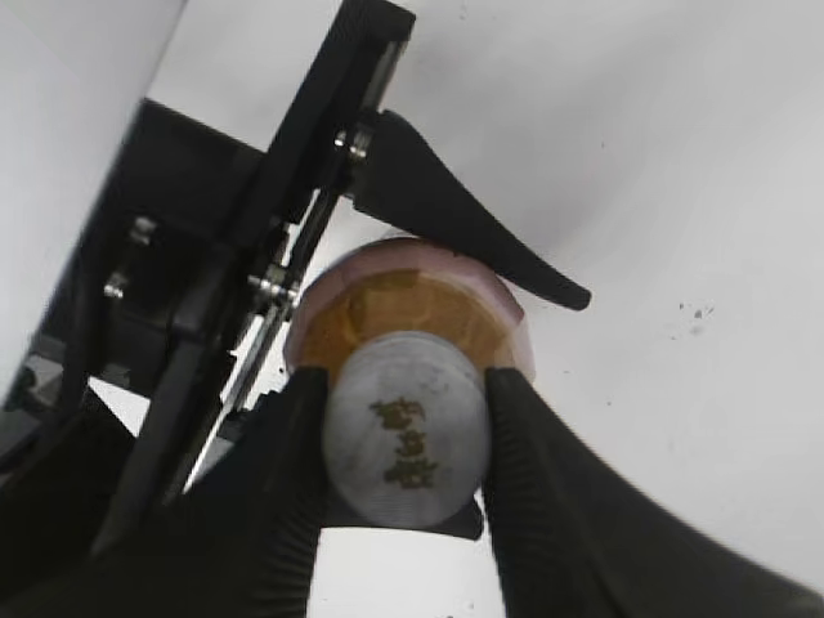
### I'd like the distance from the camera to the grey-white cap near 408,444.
10.0 centimeters.

